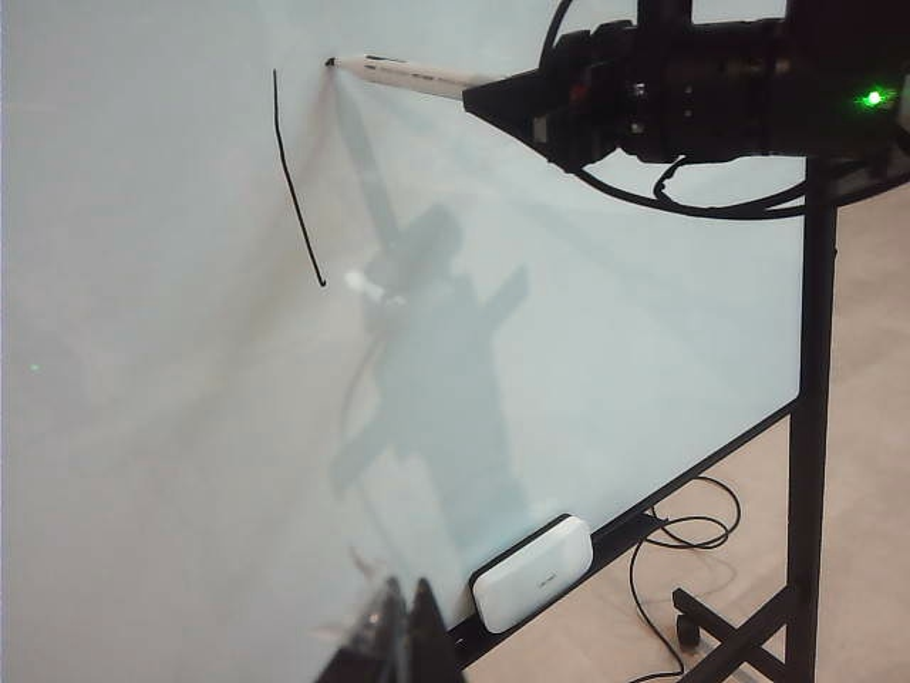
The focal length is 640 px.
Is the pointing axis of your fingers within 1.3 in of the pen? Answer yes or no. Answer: No
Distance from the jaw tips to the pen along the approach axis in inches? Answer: Approx. 14.5 in
